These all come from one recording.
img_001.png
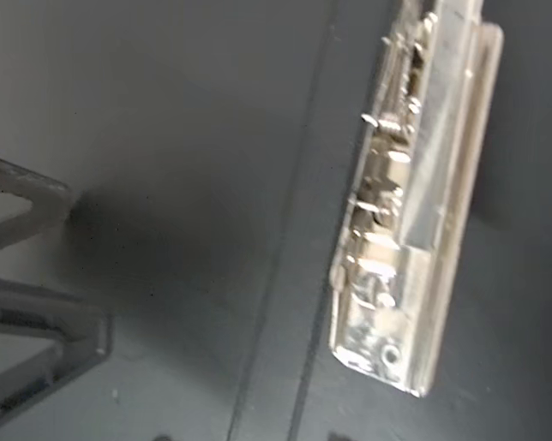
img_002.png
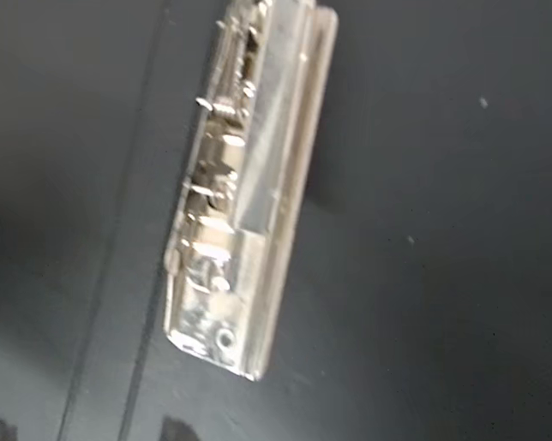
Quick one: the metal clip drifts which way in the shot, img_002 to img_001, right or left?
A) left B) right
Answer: B
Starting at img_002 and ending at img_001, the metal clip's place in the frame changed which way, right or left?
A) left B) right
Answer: B
